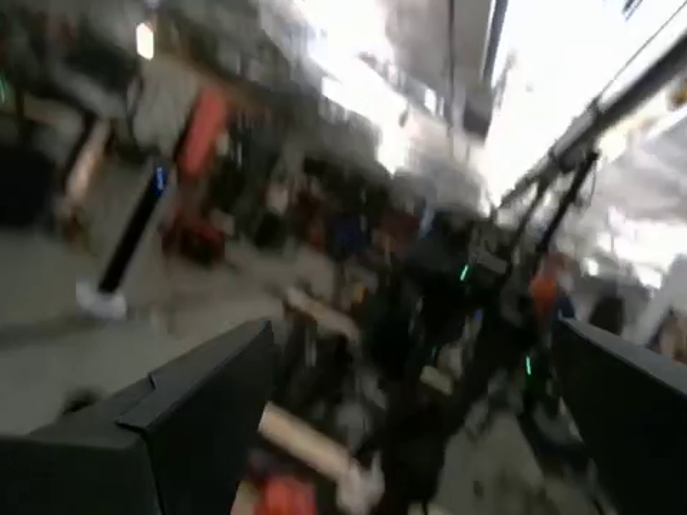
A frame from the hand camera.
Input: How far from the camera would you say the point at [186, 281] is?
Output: Roughly 401.7cm.
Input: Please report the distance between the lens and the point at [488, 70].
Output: Roughly 361.1cm.
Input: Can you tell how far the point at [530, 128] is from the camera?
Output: It's about 390.6cm away.
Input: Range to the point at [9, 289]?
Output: Close to 257.9cm.
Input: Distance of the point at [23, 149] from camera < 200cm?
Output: No
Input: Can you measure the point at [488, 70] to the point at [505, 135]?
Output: Straight line: 70.7cm.
